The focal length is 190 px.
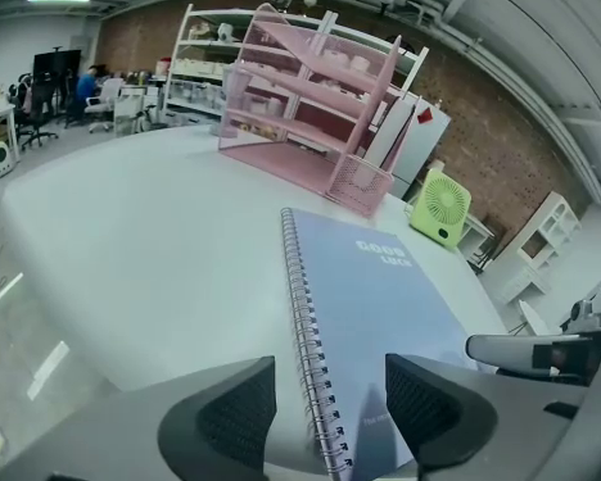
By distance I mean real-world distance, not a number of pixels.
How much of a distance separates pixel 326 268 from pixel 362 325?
6.1 cm

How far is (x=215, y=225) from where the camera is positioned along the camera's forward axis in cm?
18.6

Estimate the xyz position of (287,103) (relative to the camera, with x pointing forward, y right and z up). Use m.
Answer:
(1.939, -0.186, 1.499)

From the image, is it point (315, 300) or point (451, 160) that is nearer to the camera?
point (315, 300)

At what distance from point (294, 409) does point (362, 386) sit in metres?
0.043

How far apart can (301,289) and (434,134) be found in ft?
7.349

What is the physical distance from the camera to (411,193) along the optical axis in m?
2.143

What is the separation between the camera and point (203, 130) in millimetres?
477

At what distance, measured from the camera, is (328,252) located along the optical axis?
19.7cm

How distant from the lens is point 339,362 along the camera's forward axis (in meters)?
0.105

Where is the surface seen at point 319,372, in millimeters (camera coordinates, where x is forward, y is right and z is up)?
(97, 9, -76)

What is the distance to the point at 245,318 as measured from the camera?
0.119m

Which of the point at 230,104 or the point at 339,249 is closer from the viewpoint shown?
the point at 339,249

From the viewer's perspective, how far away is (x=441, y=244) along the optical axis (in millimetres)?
373

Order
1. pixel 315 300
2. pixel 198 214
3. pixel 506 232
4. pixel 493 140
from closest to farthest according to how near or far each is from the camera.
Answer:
pixel 315 300 → pixel 198 214 → pixel 493 140 → pixel 506 232

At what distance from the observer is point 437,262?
28.8 cm

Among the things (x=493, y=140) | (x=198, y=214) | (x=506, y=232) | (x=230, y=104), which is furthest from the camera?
(x=506, y=232)

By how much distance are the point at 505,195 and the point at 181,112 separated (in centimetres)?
464.1

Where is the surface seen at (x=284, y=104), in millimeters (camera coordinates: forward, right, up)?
(1943, -213, 1484)

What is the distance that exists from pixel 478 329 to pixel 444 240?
23.2cm

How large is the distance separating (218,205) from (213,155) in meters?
0.183

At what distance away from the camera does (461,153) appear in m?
1.934

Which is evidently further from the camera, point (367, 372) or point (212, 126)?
point (212, 126)
